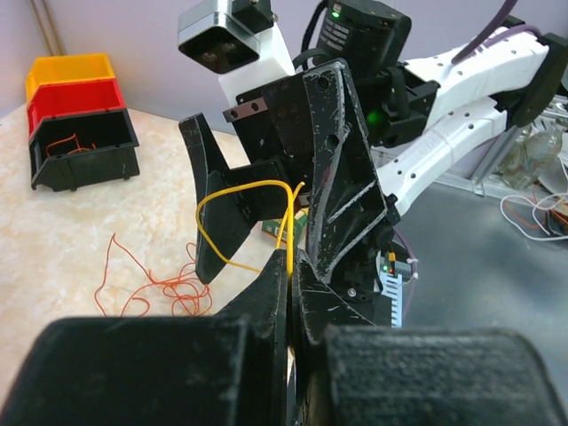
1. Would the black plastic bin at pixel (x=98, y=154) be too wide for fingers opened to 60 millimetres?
Yes
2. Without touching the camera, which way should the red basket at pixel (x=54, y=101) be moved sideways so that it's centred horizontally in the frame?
right
